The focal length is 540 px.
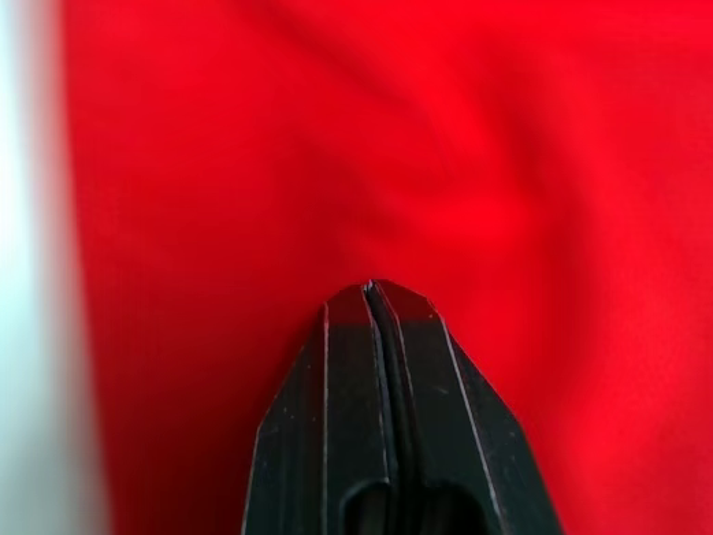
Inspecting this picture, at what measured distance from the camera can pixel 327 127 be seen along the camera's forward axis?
108 millimetres

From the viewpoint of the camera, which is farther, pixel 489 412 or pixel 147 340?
pixel 147 340

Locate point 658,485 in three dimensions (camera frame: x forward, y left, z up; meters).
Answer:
(0.086, -0.047, -0.034)

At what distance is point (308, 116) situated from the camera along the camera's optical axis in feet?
0.357

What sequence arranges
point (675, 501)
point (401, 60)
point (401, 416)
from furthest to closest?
point (401, 60) → point (675, 501) → point (401, 416)

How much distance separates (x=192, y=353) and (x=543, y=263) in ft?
0.214

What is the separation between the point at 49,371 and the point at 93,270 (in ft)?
0.060

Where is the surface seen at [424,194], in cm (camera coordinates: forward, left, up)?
(10.6, -1.3, 1.4)

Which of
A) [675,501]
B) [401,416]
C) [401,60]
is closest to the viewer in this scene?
[401,416]

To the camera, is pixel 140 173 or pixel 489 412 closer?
pixel 489 412

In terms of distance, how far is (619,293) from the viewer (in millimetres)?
98

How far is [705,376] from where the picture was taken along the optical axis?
93mm

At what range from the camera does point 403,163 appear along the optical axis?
10.7 centimetres

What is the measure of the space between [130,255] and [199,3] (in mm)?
61

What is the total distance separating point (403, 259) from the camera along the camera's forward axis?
0.333 ft

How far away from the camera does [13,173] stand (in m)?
0.099

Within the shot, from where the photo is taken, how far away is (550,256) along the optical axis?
102 millimetres

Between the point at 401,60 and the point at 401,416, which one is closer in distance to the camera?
the point at 401,416

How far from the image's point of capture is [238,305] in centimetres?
9.3

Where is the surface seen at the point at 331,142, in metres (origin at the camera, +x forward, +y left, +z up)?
(0.107, 0.005, 0.025)

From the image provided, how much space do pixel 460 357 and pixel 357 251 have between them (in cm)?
3.7

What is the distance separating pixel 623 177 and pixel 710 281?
0.081 feet

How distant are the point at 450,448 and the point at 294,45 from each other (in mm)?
91
